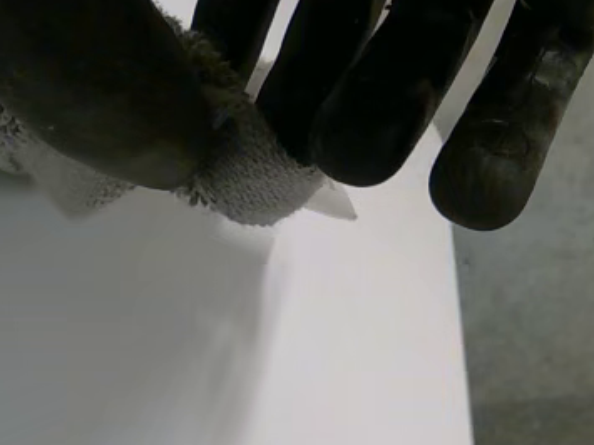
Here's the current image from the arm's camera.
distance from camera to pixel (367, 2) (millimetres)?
about 143 millimetres
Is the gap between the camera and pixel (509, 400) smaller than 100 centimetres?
yes
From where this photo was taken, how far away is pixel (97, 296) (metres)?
about 0.20 metres
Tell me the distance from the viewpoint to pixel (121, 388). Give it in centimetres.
about 18 centimetres
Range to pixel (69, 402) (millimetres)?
about 170 millimetres
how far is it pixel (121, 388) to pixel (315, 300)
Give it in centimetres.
about 12 centimetres
